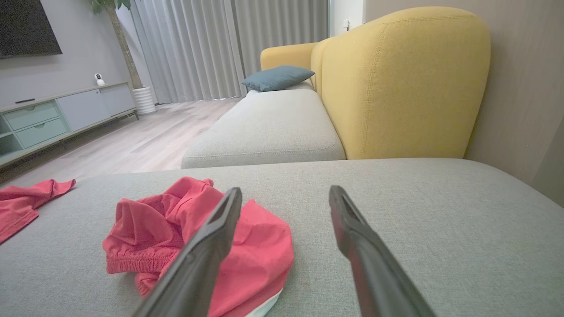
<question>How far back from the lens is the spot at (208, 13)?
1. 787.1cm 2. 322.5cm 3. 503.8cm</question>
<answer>2.</answer>
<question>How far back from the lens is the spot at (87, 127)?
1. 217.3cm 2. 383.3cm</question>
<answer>1.</answer>
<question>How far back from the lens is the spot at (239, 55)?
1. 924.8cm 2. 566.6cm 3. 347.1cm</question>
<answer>3.</answer>
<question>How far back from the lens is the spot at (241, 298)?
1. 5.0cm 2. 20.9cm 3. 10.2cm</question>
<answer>2.</answer>
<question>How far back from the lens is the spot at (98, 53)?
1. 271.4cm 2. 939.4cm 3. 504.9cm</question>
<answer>1.</answer>
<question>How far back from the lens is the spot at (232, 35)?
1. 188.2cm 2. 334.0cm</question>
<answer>2.</answer>
